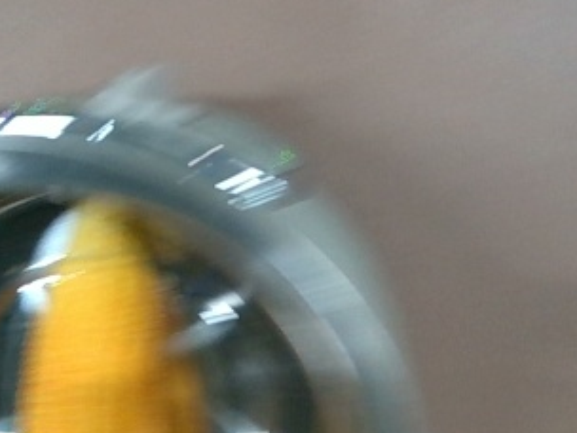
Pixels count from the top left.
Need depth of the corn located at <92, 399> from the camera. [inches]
10.3 inches
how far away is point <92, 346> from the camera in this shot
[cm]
26.3 centimeters
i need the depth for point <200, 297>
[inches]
11.4 inches
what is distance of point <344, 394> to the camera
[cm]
27.8 centimeters
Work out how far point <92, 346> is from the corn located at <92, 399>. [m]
0.018 meters
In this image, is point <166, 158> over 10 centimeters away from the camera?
Yes
